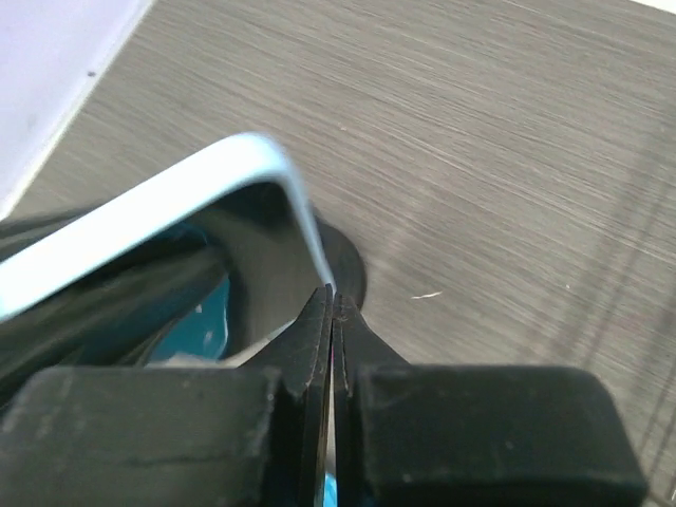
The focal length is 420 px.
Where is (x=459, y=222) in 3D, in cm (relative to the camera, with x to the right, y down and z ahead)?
(10.4, -2.6, 35.7)

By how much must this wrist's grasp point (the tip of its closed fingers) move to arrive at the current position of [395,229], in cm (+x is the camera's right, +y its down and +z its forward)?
(5.2, -3.8, 21.7)

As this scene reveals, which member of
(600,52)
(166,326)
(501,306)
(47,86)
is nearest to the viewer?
(166,326)

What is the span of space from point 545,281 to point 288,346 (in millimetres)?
303

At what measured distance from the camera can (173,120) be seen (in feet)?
1.412

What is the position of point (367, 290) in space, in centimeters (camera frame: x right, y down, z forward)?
(2.4, 3.3, 36.0)

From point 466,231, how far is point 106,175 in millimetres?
368

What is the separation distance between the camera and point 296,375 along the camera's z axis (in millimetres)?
74

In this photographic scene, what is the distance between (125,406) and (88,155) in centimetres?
49.5

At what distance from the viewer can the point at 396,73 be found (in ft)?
1.301

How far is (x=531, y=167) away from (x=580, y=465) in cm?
37.0

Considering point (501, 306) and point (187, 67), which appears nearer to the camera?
point (501, 306)

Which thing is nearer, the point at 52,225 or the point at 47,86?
the point at 52,225

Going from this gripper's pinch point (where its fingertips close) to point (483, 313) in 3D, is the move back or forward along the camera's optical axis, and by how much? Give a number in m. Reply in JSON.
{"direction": "forward", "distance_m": 0.190}

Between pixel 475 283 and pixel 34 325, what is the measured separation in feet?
1.029

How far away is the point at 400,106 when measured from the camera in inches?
15.31

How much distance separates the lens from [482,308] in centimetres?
34.0

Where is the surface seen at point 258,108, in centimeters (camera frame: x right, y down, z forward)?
(-8.2, -14.6, 41.6)

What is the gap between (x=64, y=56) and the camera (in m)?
0.481

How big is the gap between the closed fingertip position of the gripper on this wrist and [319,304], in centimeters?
2.5

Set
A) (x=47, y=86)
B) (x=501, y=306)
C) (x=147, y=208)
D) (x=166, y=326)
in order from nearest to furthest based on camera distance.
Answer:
(x=147, y=208)
(x=166, y=326)
(x=501, y=306)
(x=47, y=86)

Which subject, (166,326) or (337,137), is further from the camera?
(337,137)

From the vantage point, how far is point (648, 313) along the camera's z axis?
318 millimetres

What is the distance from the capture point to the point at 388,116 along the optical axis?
0.389 m

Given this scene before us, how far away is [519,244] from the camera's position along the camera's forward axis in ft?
1.132

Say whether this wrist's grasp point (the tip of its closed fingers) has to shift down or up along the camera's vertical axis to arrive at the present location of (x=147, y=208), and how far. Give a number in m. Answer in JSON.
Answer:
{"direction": "up", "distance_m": 0.028}

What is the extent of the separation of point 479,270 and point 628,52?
23.7cm
